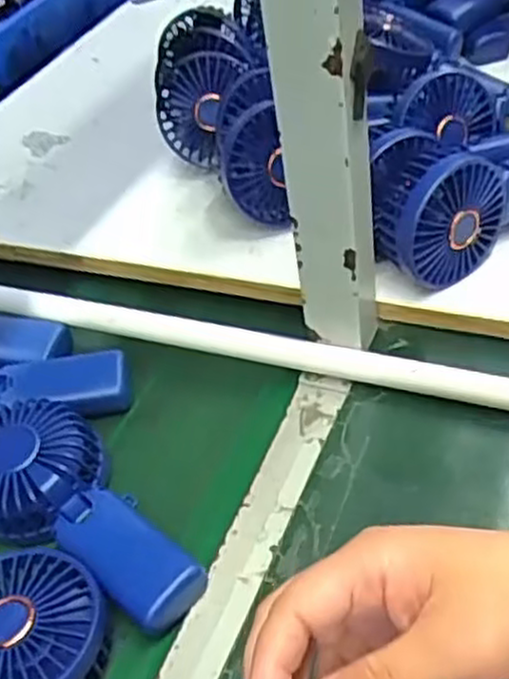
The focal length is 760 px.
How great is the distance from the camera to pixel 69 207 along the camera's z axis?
66.6 cm

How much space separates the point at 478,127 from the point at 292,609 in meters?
0.45

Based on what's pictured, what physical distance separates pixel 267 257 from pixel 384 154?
0.12 m

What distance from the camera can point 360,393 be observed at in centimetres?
49.3

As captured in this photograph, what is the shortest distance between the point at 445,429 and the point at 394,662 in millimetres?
255

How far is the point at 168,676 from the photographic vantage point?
1.252ft

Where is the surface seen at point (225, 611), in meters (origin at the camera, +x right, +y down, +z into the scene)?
(-0.015, 0.149, 0.403)

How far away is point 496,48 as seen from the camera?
76.1 centimetres

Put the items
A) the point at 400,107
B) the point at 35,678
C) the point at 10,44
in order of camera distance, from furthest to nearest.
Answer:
1. the point at 10,44
2. the point at 400,107
3. the point at 35,678

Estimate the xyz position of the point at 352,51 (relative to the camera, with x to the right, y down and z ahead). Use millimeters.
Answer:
(48, -133, 373)

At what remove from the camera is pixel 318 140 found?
408mm

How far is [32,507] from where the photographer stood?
17.39 inches

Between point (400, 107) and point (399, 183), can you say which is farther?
point (400, 107)

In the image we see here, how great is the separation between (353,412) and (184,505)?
0.426 ft

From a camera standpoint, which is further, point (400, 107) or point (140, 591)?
point (400, 107)

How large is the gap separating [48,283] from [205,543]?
0.23 meters

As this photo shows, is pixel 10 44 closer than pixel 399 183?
No

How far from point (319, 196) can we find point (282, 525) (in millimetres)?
189

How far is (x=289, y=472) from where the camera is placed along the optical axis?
46.7cm

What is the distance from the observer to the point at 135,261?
603 millimetres

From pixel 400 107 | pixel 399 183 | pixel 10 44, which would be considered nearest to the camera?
pixel 399 183

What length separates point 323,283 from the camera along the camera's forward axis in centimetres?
47.5

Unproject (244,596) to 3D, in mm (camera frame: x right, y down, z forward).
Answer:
(-4, 143, 408)
